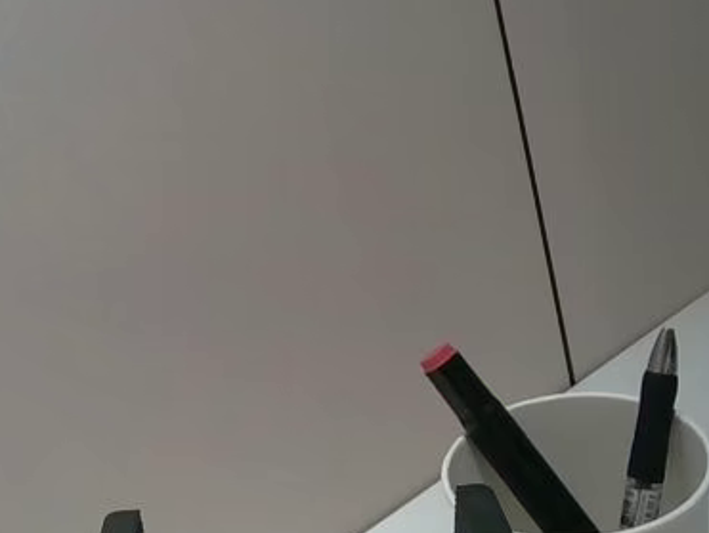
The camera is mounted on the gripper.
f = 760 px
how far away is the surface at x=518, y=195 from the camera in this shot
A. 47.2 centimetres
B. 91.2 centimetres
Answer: A
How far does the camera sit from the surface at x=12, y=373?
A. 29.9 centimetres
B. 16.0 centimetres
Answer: A
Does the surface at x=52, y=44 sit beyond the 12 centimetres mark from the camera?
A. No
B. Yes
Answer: B
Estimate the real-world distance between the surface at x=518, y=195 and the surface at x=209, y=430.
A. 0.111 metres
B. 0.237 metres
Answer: B
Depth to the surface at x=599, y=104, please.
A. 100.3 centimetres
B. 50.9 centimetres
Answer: B
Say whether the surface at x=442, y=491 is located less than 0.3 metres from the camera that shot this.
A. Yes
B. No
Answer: B
